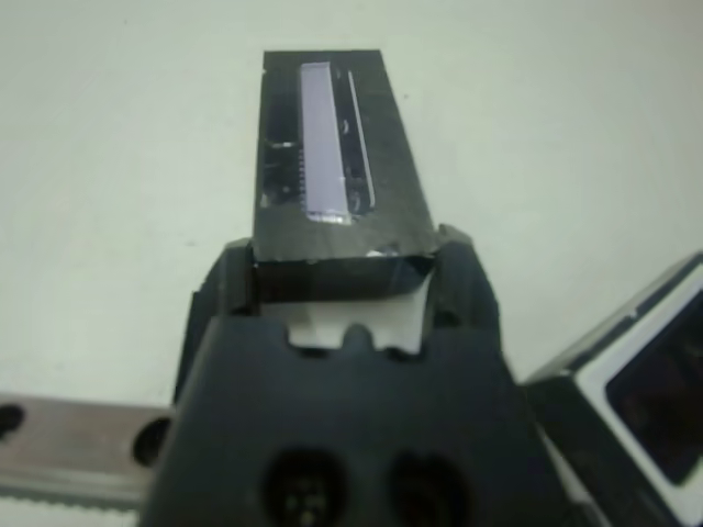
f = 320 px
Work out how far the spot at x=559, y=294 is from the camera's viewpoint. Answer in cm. 12.5 centimetres
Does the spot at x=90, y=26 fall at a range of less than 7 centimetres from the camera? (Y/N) N
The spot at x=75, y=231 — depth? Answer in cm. 11.0 centimetres
